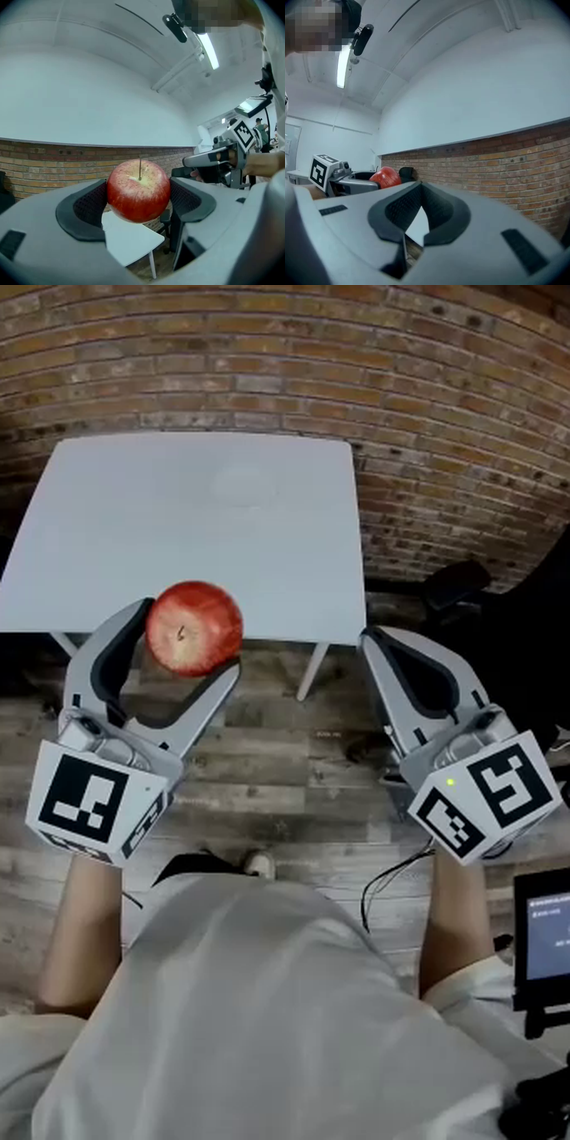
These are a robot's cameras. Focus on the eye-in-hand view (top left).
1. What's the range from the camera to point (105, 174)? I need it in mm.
About 799 millimeters
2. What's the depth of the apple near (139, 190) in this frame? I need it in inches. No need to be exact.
About 3 inches
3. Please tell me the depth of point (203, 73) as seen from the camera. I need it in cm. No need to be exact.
About 174 centimeters
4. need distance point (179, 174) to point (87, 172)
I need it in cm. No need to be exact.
About 117 centimeters
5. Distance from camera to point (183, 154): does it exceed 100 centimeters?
Yes
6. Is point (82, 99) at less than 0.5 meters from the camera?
No
